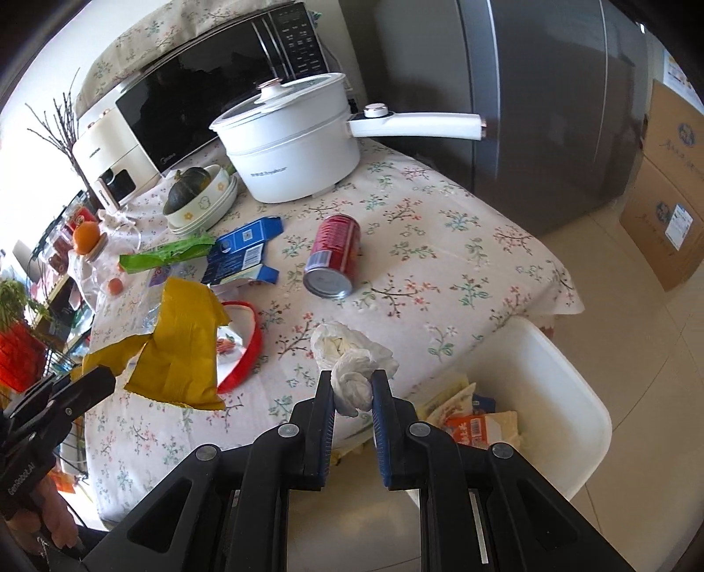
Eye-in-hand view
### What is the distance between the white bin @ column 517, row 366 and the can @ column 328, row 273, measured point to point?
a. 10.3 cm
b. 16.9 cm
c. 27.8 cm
c

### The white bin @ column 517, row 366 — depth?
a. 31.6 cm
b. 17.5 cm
a

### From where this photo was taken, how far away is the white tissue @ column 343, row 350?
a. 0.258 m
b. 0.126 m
b

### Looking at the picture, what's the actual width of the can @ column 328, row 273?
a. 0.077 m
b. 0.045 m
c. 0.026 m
b

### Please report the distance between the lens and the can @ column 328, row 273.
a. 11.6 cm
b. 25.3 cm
b

